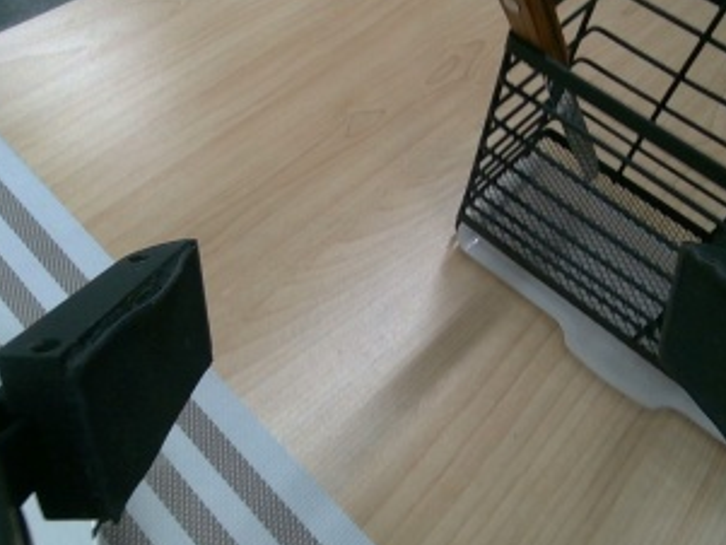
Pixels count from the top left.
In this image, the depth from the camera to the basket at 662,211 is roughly 10.6 inches.
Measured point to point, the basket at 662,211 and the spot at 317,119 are 8.0 inches apart.
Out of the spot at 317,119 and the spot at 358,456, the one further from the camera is the spot at 317,119.
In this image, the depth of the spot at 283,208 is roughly 11.2 inches.
